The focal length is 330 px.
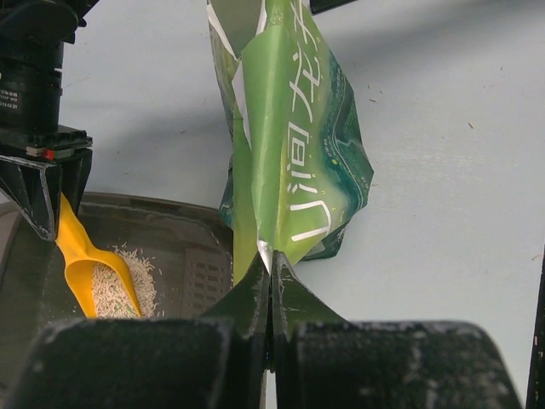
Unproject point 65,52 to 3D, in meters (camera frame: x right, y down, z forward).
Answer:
(-0.355, -0.262, 0.558)

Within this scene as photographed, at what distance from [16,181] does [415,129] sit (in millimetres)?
400

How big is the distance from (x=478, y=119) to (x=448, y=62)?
2.92 inches

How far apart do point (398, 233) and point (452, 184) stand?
7.5 centimetres

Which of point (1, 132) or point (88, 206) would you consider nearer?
point (1, 132)

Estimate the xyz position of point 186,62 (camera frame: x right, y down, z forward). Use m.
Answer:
(-0.127, -0.208, 0.475)

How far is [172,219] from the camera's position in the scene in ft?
1.151

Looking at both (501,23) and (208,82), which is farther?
(208,82)

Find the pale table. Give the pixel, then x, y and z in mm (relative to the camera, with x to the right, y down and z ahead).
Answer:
(442, 111), at (183, -105, 362)

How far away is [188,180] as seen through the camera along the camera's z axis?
0.445m

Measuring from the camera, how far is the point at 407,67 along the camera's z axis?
0.381 meters

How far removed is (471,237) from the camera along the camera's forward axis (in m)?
0.336

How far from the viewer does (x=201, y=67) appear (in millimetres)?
467

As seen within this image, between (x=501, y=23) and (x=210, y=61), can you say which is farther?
(x=210, y=61)

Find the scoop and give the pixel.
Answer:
[84,260]

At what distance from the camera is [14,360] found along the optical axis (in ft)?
1.380

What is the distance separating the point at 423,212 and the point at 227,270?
214 millimetres

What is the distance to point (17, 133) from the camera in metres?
0.281

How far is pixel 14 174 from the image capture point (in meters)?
0.294

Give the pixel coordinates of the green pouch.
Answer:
[298, 145]
